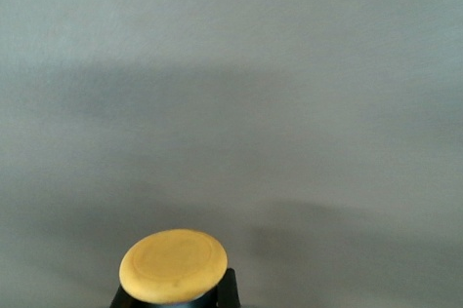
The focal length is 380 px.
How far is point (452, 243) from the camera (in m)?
0.193
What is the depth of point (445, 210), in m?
0.190
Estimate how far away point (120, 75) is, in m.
0.224
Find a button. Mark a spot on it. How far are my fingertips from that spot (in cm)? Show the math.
Where the fingertips would meet: pixel (180, 289), depth ≈ 16.4 cm
Button: pixel (174, 267), depth ≈ 13.1 cm
Ahead = object depth - fingertip depth = 13.1 - 16.4 = -3.3 cm
Right of the fingertips ≈ 0.0 cm
Down from the fingertips ≈ -1.9 cm
Straight-line distance = sqrt(ahead^2 + right^2 + down^2) = sqrt((-3.3)^2 + 0.0^2 + (-1.9)^2) = 3.8 cm
